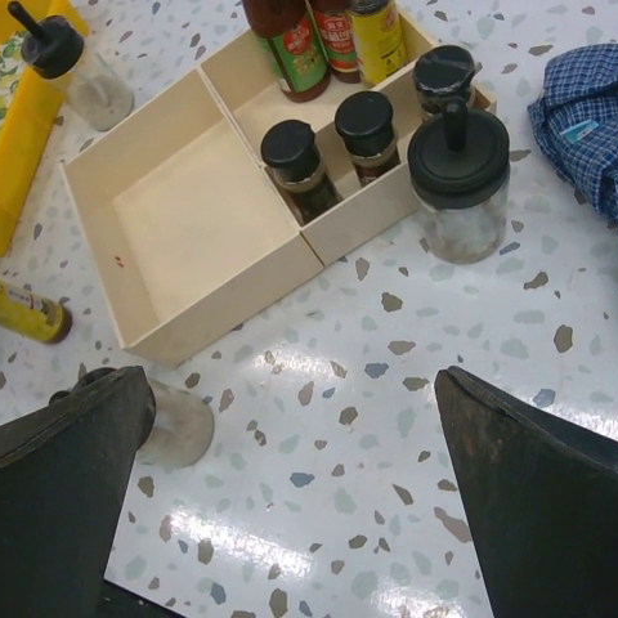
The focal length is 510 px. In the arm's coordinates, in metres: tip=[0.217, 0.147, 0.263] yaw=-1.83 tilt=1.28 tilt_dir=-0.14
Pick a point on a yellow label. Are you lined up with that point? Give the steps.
Yellow label: at (376, 32)
Spot straight below the gripper: (415, 464)
Error right in the image ≈ 0.012 m (as if seen from straight overhead; perspective puts the point's pixel left of the landing spot)
Error up in the image ≈ 0.317 m
Image right, in the arm's axes = (cos(yaw), sin(yaw)) = (cos(-1.83), sin(-1.83)) = (-0.256, -0.967)
Image up, in the arm's axes = (-sin(yaw), cos(yaw)) = (0.967, -0.256)
Move = error right * image right + error up * image up = 0.012 * (-0.256, -0.967) + 0.317 * (0.967, -0.256) = (0.303, -0.093) m
New position = tip + move = (0.217, 0.147) + (0.303, -0.093) = (0.520, 0.054) m
Length of the move = sqrt(0.303^2 + (-0.093)^2) = 0.317 m
Lined up (within 0.02 m)? 0.317 >= 0.02, so no
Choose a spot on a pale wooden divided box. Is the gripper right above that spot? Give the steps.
Pale wooden divided box: at (198, 243)
Spot straight below the gripper: (415, 464)
Error right in the image ≈ -0.191 m
Error up in the image ≈ 0.215 m
Image right, in the arm's axes = (cos(yaw), sin(yaw)) = (cos(-1.83), sin(-1.83)) = (-0.256, -0.967)
Image up, in the arm's axes = (-sin(yaw), cos(yaw)) = (0.967, -0.256)
Move = error right * image right + error up * image up = -0.191 * (-0.256, -0.967) + 0.215 * (0.967, -0.256) = (0.257, 0.130) m
New position = tip + move = (0.217, 0.147) + (0.257, 0.130) = (0.474, 0.277) m
Length of the move = sqrt(0.257^2 + 0.130^2) = 0.288 m
Lined up (within 0.02 m)? 0.288 >= 0.02, so no
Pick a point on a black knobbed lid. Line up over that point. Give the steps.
Black knobbed lid: at (458, 148)
Spot straight below the gripper: (415, 464)
Error right in the image ≈ 0.058 m
Error up in the image ≈ 0.174 m
Image right, in the arm's axes = (cos(yaw), sin(yaw)) = (cos(-1.83), sin(-1.83)) = (-0.256, -0.967)
Image up, in the arm's axes = (-sin(yaw), cos(yaw)) = (0.967, -0.256)
Move = error right * image right + error up * image up = 0.058 * (-0.256, -0.967) + 0.174 * (0.967, -0.256) = (0.153, -0.101) m
New position = tip + move = (0.217, 0.147) + (0.153, -0.101) = (0.370, 0.046) m
Length of the move = sqrt(0.153^2 + (-0.101)^2) = 0.183 m
Lined up before moving (within 0.02 m)? 0.183 >= 0.02, so no
